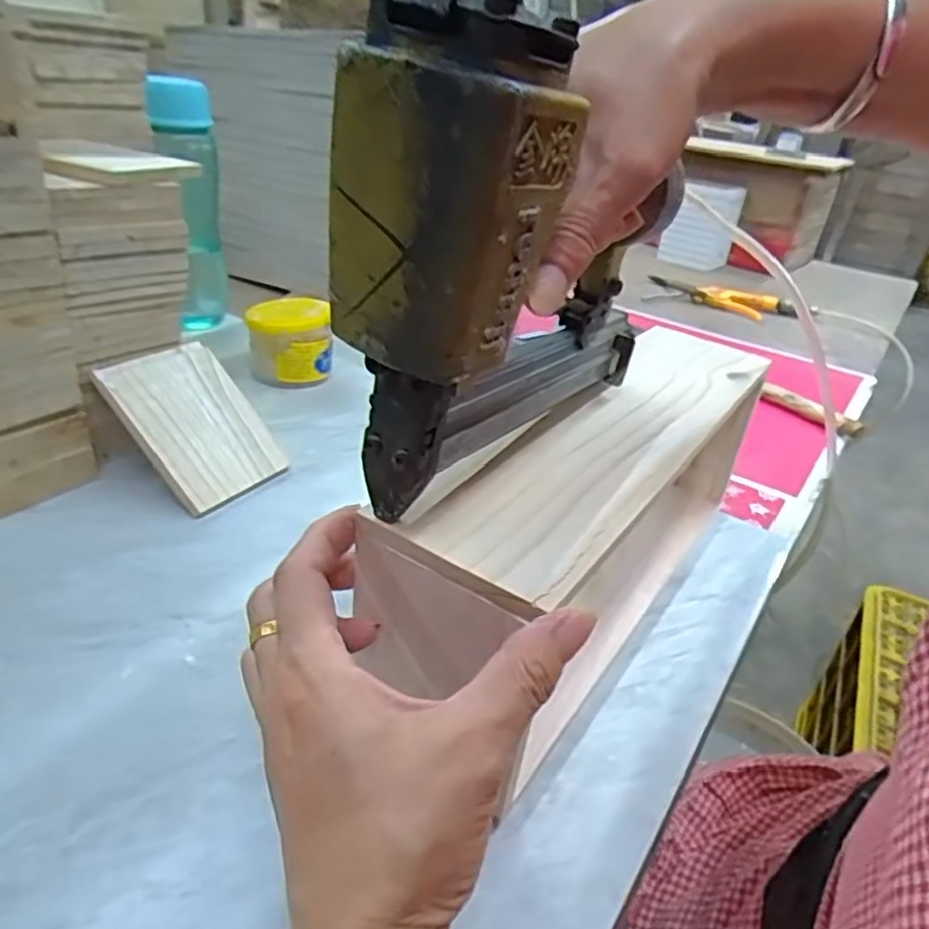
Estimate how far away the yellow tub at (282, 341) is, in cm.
66.3
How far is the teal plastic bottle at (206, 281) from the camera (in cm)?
70.8
